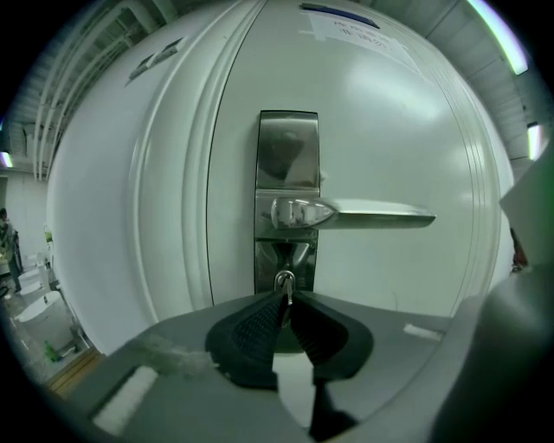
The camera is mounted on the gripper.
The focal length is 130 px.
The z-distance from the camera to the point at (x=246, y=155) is 13 cm.
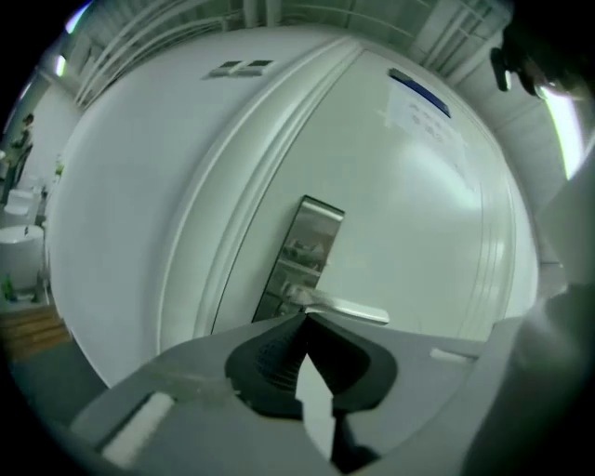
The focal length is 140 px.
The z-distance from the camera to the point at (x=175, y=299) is 17 cm.
